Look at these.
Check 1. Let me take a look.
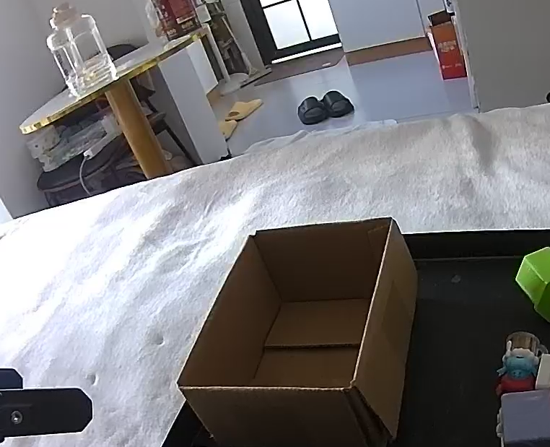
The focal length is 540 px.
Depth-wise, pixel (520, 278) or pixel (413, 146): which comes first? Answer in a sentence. Of pixel (520, 278) and pixel (413, 146), the lower depth value goes to pixel (520, 278).
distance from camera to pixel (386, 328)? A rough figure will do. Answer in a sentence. Relative to the camera, pixel (386, 328) sits at a depth of 38 centimeters.
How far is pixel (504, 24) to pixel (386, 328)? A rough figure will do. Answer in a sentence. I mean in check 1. Measured in 3D, the distance from pixel (504, 24) to pixel (386, 328) is 141 centimeters.
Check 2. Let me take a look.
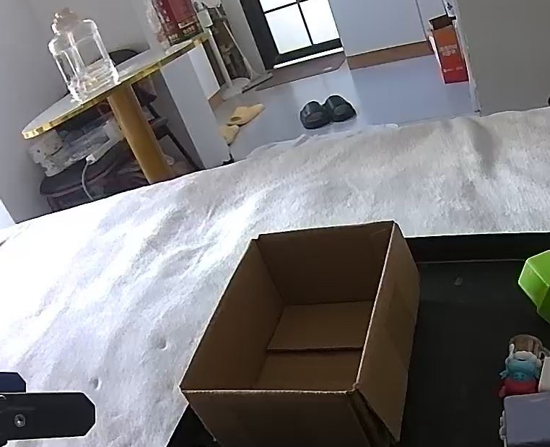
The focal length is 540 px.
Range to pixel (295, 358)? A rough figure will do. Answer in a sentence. Measured from the camera, pixel (295, 358) is 48 centimeters away.
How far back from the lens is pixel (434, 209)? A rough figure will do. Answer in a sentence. Looking through the camera, pixel (434, 209) is about 63 centimeters away.
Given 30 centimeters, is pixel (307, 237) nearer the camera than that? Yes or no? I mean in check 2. No.
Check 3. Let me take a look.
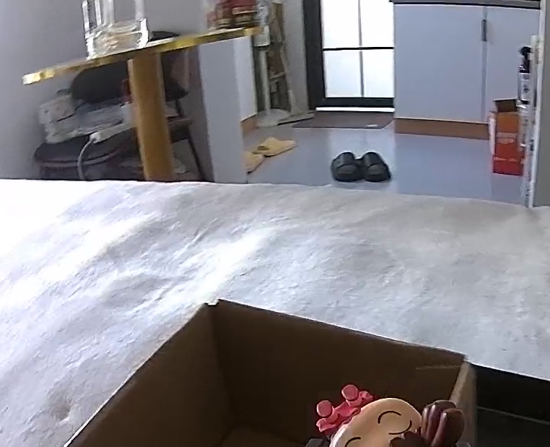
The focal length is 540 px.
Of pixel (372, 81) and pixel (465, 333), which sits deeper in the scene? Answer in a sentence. Measured from the camera, the farther of pixel (372, 81) and pixel (465, 333) is pixel (372, 81).
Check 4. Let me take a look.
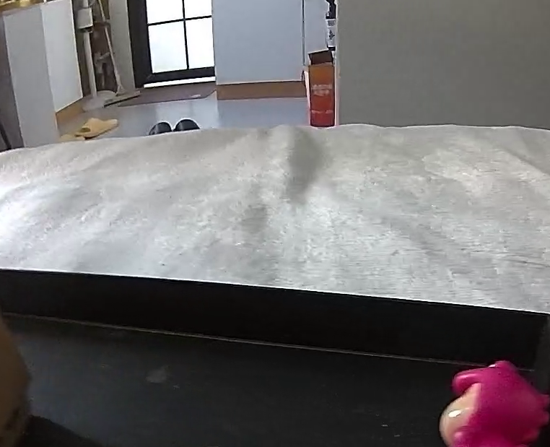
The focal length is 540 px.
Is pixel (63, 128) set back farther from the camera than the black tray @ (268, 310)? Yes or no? Yes.
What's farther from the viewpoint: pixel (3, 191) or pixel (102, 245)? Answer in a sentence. Of pixel (3, 191) and pixel (102, 245), the more remote from the camera is pixel (3, 191).
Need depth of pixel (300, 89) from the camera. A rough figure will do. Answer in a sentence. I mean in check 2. Pixel (300, 89) sits 289 centimeters from the camera.
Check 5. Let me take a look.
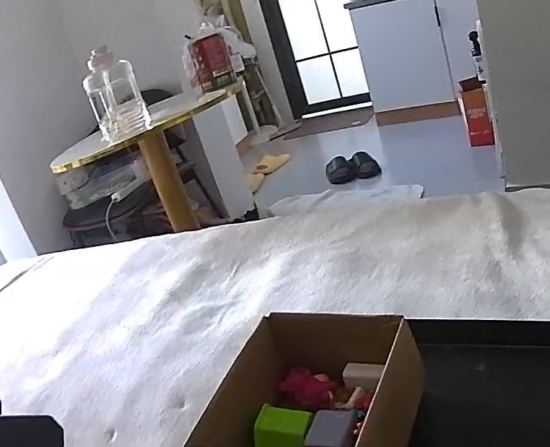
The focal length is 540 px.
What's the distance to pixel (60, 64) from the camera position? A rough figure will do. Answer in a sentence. Pixel (60, 64) sits 191 centimeters from the camera.
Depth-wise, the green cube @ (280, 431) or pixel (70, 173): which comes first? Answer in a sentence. Of the two, the green cube @ (280, 431) and pixel (70, 173), the one nearest the camera is the green cube @ (280, 431).
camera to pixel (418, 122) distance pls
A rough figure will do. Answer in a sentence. The estimated depth of pixel (418, 122) from the camera is 274 centimeters.
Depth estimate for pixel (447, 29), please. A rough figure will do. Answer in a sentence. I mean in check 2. From where the picture was taken, pixel (447, 29) is about 206 centimeters away.
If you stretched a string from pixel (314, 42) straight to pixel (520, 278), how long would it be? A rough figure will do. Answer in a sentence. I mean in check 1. The straight-line distance between pixel (314, 42) and pixel (520, 278) is 313 centimeters.
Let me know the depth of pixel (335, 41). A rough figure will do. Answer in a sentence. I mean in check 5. From where the picture was taken, pixel (335, 41) is about 323 centimeters away.
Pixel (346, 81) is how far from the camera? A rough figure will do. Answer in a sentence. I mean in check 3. Measured from the camera, pixel (346, 81) is 319 centimeters away.
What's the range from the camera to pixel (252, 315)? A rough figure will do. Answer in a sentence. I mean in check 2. The range from the camera to pixel (252, 315) is 49 centimeters.
